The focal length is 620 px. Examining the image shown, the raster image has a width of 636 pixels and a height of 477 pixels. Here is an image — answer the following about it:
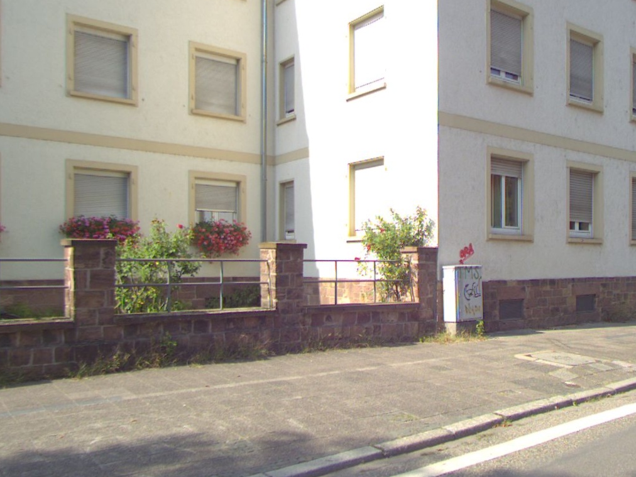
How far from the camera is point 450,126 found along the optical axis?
11.6 m

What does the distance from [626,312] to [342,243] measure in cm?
706

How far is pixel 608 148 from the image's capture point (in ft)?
47.7

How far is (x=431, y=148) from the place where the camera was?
11514 millimetres

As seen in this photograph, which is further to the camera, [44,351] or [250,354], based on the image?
[250,354]

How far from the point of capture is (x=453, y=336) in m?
10.9

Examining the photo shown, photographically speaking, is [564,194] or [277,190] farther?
[277,190]

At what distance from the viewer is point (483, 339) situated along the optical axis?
10.9 m

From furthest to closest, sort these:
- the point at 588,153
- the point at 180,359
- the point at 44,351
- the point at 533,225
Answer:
1. the point at 588,153
2. the point at 533,225
3. the point at 180,359
4. the point at 44,351

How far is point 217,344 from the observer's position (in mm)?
8758

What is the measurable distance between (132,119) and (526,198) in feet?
29.1

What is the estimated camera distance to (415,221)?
11803 mm

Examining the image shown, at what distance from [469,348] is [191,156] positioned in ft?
27.3

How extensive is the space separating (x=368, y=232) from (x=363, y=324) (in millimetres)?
2116

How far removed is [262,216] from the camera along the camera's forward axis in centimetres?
1610

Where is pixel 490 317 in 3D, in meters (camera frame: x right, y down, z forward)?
(3.38, 1.47, 12.00)

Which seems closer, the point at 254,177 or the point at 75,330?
the point at 75,330

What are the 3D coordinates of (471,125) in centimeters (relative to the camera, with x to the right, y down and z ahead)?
(294, -209, 1187)

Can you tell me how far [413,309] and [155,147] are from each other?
7301mm

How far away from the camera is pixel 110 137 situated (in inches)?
554

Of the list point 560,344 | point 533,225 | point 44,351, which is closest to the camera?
point 44,351

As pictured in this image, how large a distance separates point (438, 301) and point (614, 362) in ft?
10.8

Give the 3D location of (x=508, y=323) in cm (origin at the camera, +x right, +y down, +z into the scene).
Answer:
(383, 165, 1231)
